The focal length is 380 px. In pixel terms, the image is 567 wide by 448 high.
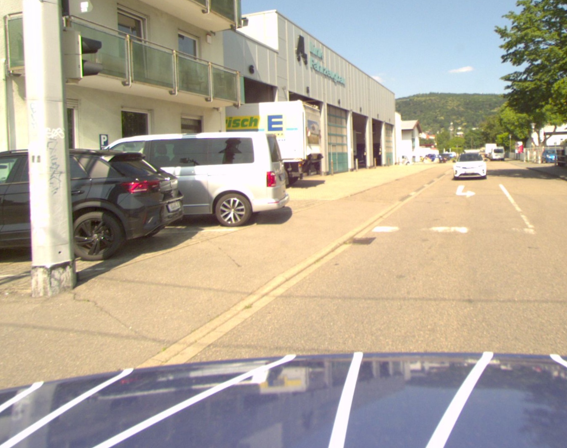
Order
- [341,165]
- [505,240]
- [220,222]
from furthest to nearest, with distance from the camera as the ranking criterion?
[341,165]
[220,222]
[505,240]

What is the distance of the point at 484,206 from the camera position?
10750mm

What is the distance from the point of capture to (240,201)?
8.23 meters

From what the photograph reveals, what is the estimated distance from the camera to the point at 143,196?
230 inches

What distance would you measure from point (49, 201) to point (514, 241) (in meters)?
6.94

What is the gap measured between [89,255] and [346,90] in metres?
24.8

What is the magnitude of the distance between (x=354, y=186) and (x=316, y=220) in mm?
9166

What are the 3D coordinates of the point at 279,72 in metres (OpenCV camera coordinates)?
(-0.12, -7.48, 18.56)

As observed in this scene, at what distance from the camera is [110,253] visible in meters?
5.81

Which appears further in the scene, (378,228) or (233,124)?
(233,124)

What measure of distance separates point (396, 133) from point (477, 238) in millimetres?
39435

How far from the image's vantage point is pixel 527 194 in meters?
12.8

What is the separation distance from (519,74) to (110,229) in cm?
2072

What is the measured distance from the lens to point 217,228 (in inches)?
353

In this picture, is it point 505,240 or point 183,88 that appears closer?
point 505,240

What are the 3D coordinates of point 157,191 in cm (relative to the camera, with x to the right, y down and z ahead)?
(-182, -53, 627)

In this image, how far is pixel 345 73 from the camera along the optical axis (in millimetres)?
27049

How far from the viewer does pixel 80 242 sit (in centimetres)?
575

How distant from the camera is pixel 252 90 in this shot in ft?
63.5

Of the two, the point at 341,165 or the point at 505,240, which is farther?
the point at 341,165

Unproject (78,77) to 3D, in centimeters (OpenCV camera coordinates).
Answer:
(-225, -167, 466)

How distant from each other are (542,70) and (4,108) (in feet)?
72.6

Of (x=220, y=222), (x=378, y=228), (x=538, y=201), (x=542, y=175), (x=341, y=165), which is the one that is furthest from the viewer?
(x=341, y=165)
